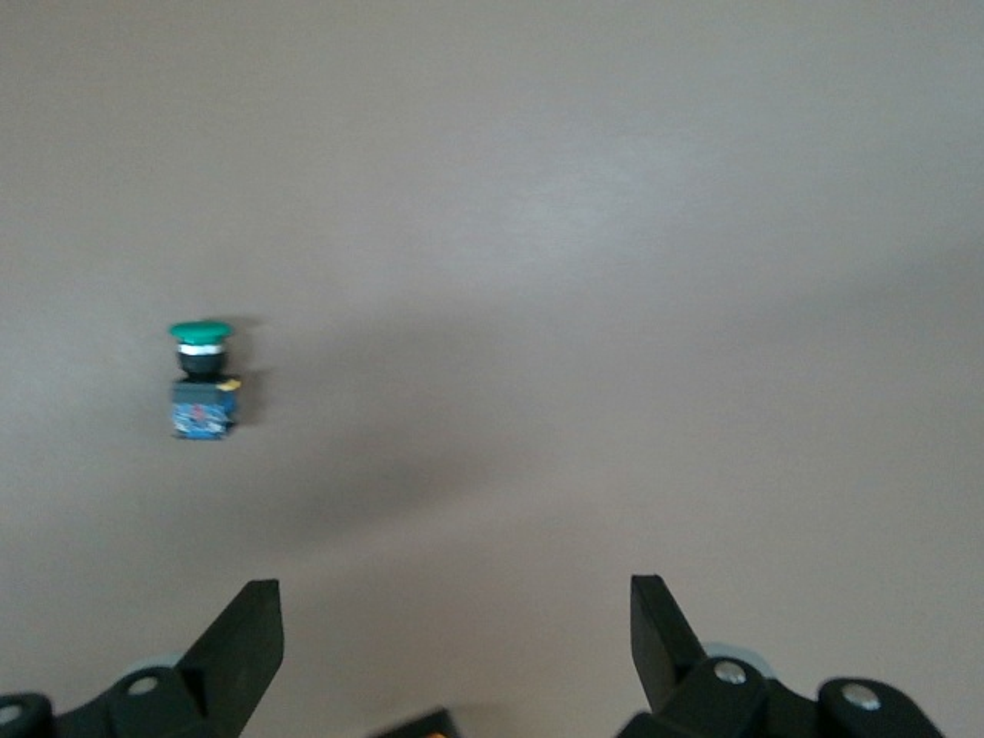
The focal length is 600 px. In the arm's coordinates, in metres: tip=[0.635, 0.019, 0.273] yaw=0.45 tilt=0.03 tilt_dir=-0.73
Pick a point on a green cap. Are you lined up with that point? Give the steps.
Green cap: at (203, 331)
Going straight down, the gripper lands at: (472, 398)
Gap right in the picture ≈ -0.179 m
Gap up in the picture ≈ 0.054 m
Picture right, in the arm's axes = (cos(yaw), sin(yaw)) = (cos(0.45), sin(0.45)) = (0.900, 0.435)
Picture up, in the arm's axes = (-sin(yaw), cos(yaw)) = (-0.435, 0.900)
Move = gap right · picture right + gap up · picture up = -0.179 · (0.900, 0.435) + 0.054 · (-0.435, 0.900) = (-0.185, -0.029) m
Goal = tip + move = (0.635, 0.019) + (-0.185, -0.029) = (0.450, -0.010) m
Distance to move = √((-0.185)² + (-0.029)²) = 0.187 m
Lined up (within 0.02 m)? 0.187 ≥ 0.02, so no
